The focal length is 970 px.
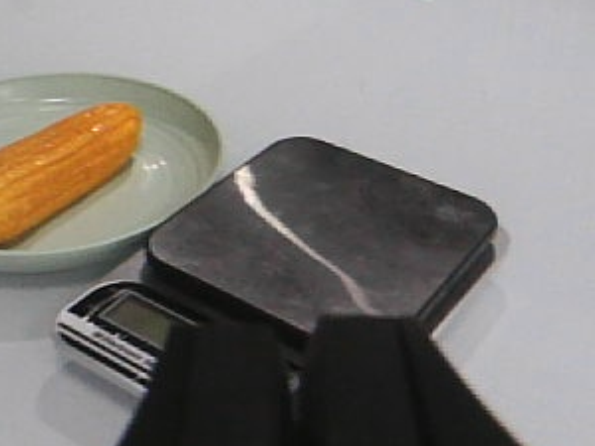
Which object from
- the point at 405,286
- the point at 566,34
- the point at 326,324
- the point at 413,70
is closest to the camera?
the point at 326,324

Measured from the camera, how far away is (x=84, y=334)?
1.431 feet

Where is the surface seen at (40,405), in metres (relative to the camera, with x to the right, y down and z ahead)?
(-0.112, 0.079, 0.433)

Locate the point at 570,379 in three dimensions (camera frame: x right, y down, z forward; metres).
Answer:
(0.125, 0.071, 0.463)

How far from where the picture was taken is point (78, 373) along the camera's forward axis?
450 mm

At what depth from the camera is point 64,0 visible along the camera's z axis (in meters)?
0.803

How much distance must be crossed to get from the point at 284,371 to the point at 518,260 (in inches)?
17.58

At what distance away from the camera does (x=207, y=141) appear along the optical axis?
58.1 centimetres

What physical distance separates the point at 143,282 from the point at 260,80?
272mm

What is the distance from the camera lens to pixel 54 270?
19.95 inches

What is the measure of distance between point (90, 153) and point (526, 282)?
24.5cm

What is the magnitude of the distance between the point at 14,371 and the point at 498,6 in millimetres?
553

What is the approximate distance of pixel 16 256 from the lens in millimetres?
468

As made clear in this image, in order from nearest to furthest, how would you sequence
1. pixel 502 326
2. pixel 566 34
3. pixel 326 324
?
pixel 326 324, pixel 502 326, pixel 566 34

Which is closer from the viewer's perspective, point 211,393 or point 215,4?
point 211,393

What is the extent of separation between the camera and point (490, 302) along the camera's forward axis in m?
0.503

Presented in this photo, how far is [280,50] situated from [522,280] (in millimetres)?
306

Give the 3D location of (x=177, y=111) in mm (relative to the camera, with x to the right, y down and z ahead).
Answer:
(-75, -70, 608)

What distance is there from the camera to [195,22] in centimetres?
78.0

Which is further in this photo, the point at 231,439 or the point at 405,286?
the point at 405,286

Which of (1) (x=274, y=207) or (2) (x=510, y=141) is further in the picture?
(2) (x=510, y=141)

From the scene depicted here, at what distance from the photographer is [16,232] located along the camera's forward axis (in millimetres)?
505

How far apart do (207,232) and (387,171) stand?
11.2cm
